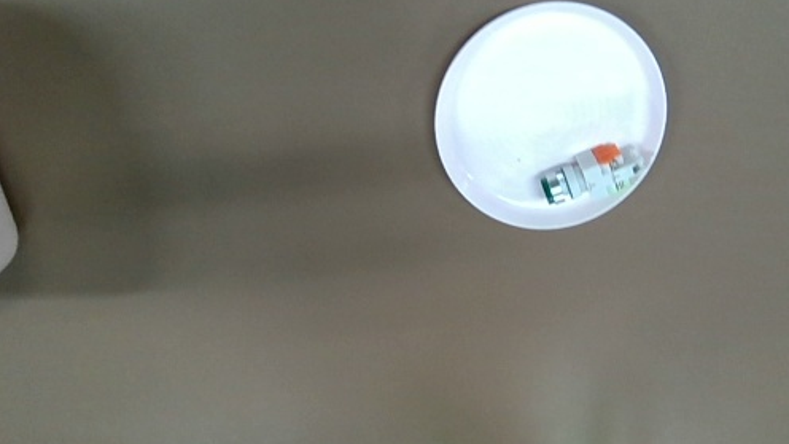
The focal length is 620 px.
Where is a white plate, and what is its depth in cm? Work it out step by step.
Pixel: (554, 81)
Endpoints: (436, 115), (665, 115)
Apparent size = 665 - 436 = 229 px
Physical size ≈ 18.4 cm
Distance from the camera = focal length * physical size / apparent size = 620 * 18.4 / 229 = 49.8 cm
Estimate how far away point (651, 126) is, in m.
0.504
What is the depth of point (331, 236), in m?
0.551
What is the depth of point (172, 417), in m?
0.649
